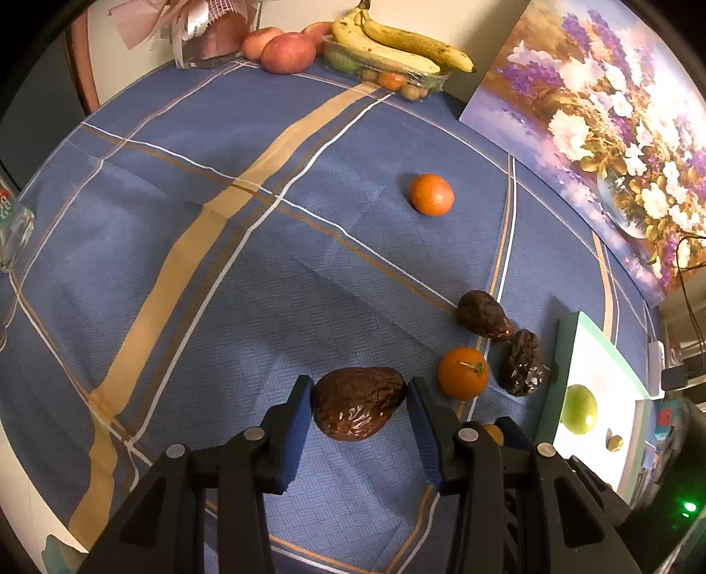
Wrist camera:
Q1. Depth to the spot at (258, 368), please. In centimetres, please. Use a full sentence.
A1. From where the picture was taken, the spot at (258, 368) is about 15.3 cm away.

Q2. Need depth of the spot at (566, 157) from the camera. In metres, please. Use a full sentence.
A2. From where the picture was taken, the spot at (566, 157) is about 0.262 m away.

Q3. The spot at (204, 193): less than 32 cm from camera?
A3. yes

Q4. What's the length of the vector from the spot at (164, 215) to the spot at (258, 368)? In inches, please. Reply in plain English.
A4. Straight-line distance, the spot at (164, 215) to the spot at (258, 368): 5.6 in.

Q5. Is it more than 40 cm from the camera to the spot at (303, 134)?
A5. no

